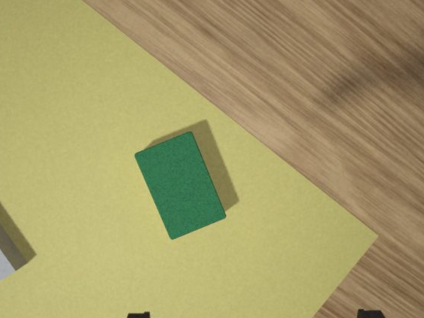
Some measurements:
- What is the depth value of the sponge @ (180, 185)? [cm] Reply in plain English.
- Close to 29.4 cm.
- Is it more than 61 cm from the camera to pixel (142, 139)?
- no
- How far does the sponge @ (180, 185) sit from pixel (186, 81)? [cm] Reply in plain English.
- I get 10.5 cm.
